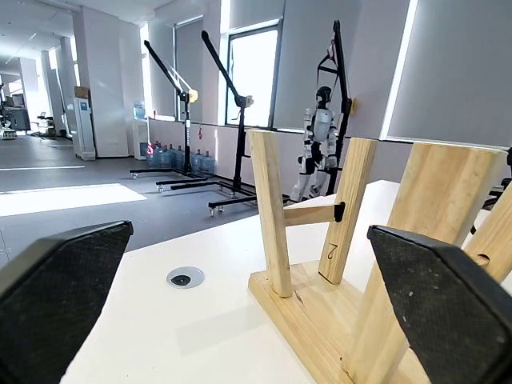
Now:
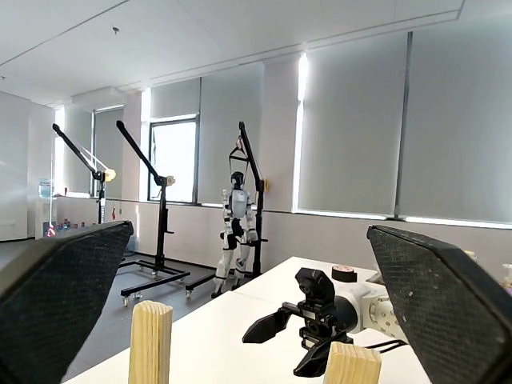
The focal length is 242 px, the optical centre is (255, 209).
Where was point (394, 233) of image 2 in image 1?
on the gripper
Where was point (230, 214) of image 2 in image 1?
[310, 137]
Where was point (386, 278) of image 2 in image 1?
on the gripper
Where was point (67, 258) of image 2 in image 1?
on the gripper
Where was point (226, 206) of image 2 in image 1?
[307, 128]
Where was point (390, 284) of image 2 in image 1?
on the gripper
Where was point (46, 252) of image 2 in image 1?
on the gripper
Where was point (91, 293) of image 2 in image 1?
on the gripper
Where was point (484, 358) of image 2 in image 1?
on the gripper
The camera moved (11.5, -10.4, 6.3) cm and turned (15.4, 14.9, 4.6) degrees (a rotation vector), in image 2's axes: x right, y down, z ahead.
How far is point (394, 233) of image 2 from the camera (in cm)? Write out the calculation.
Same point in image 1: it moves with the camera, so can't triangulate
Depth by eye ≈ 8.0 cm
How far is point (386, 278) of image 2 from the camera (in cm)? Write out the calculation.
Same point in image 1: it moves with the camera, so can't triangulate
Depth by eye ≈ 8.5 cm
